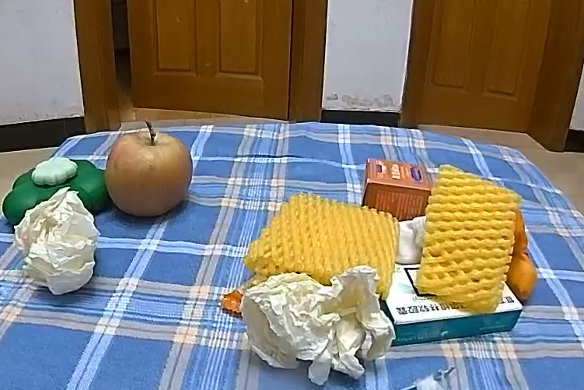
range to the teal-edged box at <420, 321>: 25 cm
the orange box at <398, 187> camera distance: 33 cm
width of the apple at <148, 166> in scene: 7 cm
